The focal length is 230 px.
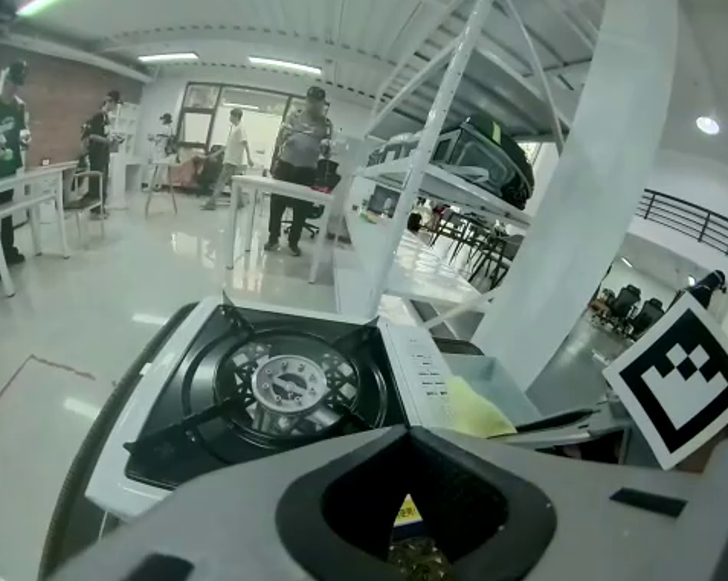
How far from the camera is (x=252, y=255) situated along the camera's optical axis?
2314mm

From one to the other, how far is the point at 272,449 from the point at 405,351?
189mm

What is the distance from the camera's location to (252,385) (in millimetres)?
185

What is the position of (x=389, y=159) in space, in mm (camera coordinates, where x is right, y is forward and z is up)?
(134, 1283, 785)

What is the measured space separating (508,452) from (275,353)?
223mm

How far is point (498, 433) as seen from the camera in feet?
0.516

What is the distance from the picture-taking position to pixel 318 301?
1.821 meters

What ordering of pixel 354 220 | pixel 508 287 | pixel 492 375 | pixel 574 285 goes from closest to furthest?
pixel 492 375 → pixel 574 285 → pixel 508 287 → pixel 354 220

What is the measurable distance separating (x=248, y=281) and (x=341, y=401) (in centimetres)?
192.0

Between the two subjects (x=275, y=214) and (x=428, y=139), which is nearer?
(x=428, y=139)

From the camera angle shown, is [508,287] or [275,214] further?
[275,214]

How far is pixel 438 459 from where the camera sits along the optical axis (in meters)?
0.069

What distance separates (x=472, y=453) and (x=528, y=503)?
1.20 inches

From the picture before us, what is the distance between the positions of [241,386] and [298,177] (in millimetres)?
2519

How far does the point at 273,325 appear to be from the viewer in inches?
10.56

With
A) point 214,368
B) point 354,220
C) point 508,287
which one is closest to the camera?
point 214,368

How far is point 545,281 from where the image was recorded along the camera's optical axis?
585 millimetres

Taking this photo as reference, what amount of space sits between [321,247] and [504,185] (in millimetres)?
1576

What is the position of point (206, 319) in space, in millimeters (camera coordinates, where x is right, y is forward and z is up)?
(-181, 244, -30)

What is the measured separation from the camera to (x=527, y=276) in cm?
65.3

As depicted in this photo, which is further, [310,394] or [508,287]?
[508,287]

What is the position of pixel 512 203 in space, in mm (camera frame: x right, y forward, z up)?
(532, 721, 337)

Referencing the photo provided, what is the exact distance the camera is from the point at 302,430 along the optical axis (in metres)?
0.161
